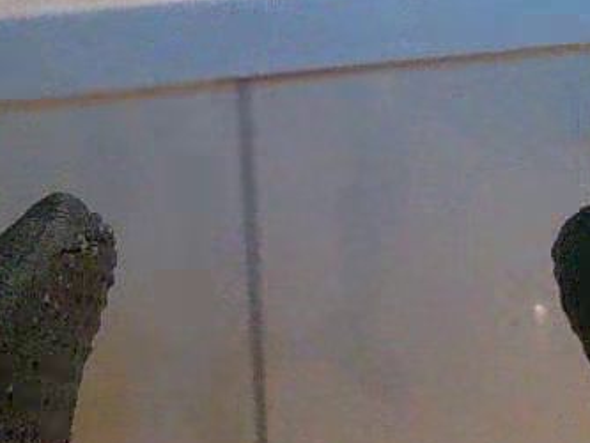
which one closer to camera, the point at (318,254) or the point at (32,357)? point at (32,357)
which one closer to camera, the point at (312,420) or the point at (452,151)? point at (452,151)
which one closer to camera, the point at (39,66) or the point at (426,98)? point at (39,66)
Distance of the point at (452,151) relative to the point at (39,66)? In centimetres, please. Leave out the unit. 19.6
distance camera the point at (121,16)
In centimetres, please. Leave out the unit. 28.3
